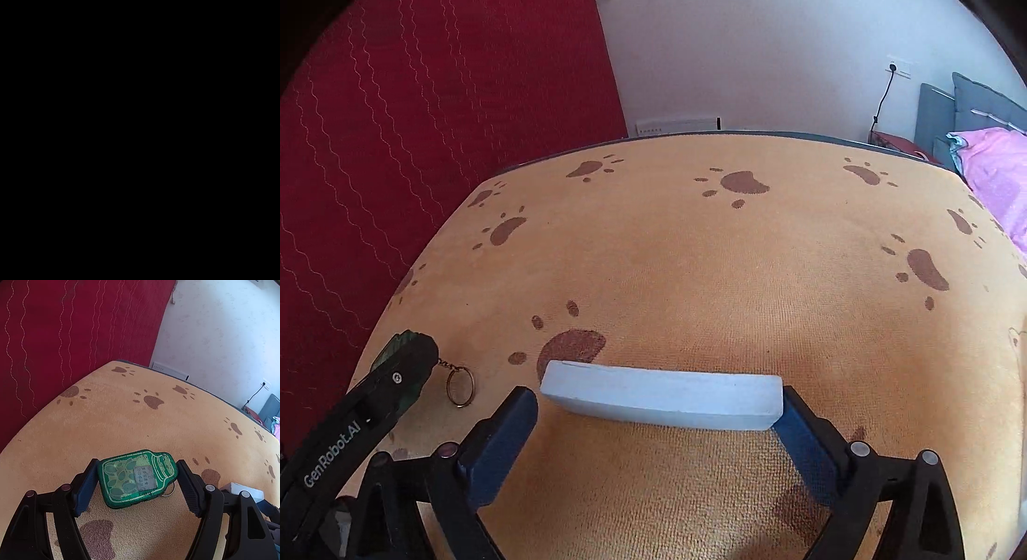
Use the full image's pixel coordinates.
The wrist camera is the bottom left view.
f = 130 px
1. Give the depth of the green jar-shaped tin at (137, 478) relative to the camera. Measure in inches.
3.7 in
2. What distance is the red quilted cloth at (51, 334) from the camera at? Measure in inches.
5.3 in
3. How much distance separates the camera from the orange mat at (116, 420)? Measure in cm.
19.2 cm
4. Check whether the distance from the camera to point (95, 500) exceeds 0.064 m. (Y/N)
Y
